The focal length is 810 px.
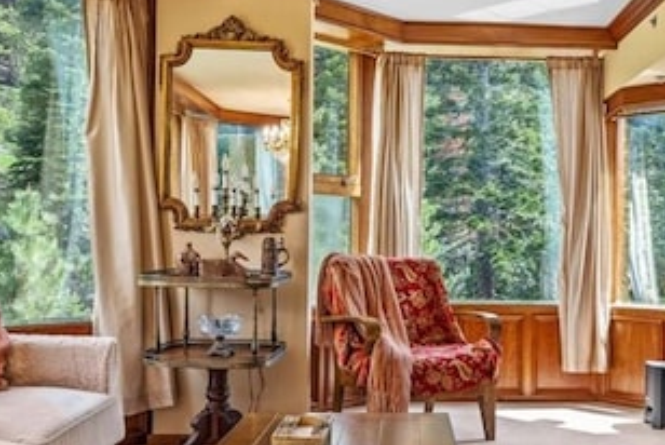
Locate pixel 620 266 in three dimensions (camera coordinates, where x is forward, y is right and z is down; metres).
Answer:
(5.45, 2.01, 0.30)

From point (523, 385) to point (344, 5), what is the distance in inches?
109

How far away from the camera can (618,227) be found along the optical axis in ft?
17.9

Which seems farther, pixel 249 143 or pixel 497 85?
pixel 497 85

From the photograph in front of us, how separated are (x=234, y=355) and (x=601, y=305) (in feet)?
8.65

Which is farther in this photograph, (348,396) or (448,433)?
(348,396)

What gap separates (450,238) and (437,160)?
55 cm

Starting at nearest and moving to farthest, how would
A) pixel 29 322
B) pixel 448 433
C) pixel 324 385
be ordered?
pixel 448 433
pixel 29 322
pixel 324 385

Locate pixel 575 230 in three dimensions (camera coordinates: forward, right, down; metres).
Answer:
(5.33, 1.64, 0.05)

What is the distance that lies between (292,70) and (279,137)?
1.18 ft

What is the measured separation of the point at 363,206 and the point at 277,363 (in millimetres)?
1452

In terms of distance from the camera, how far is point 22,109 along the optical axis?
4259mm

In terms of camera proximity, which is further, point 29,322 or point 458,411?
point 458,411

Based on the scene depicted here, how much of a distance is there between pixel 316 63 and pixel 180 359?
2.33m

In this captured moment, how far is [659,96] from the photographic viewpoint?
516cm

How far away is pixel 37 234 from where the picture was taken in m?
4.25

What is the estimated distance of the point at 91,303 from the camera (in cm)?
437

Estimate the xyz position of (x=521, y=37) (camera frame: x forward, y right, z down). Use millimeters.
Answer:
(5390, 1264, -1226)

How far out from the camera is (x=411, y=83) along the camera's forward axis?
5.53 metres

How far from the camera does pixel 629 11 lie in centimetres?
486

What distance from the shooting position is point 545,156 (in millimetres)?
5613

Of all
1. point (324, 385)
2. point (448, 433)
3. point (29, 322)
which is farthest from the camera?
point (324, 385)

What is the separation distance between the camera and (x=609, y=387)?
537 cm
